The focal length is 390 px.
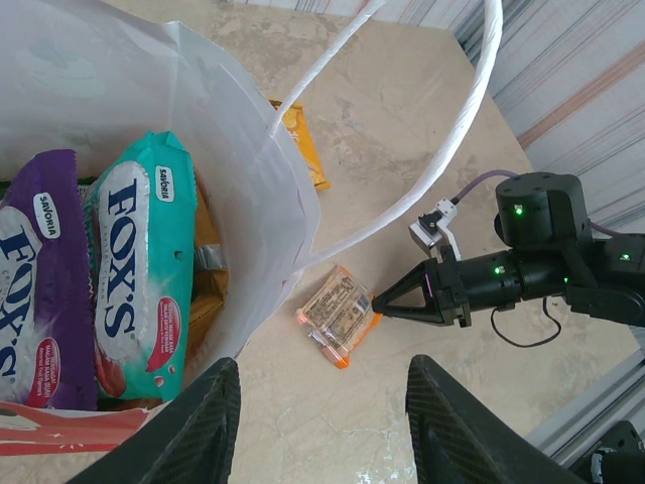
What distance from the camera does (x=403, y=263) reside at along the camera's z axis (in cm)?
51.0

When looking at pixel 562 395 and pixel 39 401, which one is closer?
pixel 39 401

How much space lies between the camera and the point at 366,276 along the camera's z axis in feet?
1.565

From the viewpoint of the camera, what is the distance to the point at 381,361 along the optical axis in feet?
1.435

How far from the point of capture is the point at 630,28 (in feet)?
2.101

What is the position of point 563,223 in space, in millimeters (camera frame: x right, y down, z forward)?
(221, -15, 351)

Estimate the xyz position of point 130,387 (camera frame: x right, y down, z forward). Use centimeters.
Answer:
(-8.2, 6.5, 17.0)

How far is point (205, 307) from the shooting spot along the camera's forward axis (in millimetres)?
233

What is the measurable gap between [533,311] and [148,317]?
567 mm

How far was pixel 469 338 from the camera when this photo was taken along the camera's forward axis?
50.3 cm

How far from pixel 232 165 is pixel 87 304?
101mm

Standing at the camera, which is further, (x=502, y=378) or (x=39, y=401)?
(x=502, y=378)

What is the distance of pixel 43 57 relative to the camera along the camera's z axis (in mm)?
198

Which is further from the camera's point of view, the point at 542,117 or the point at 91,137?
the point at 542,117

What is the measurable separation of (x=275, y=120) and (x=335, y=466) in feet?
1.097

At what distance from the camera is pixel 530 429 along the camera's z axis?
48.5 cm

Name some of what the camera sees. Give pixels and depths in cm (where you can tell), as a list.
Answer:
- purple packet (40, 293): 18.9 cm
- orange-yellow snack packet (303, 147)

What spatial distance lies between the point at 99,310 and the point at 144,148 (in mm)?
84
